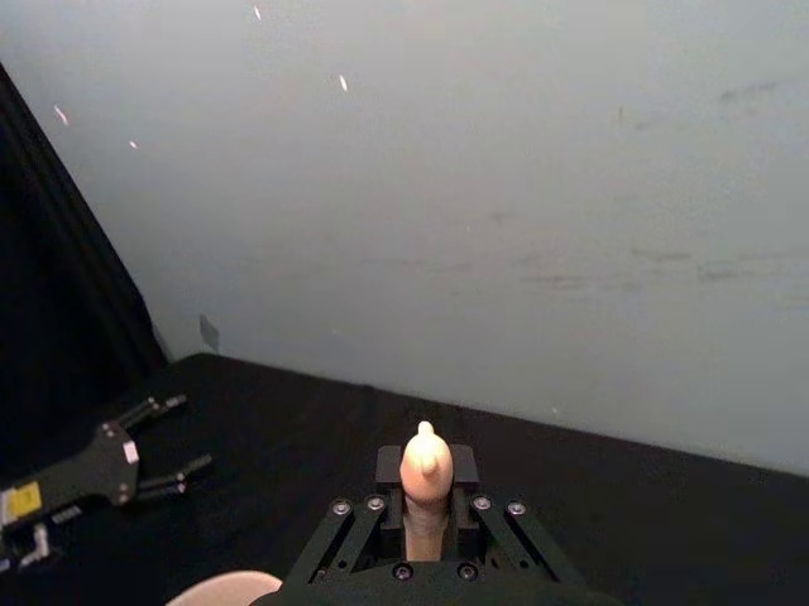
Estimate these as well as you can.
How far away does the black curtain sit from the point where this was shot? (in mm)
About 922 mm.
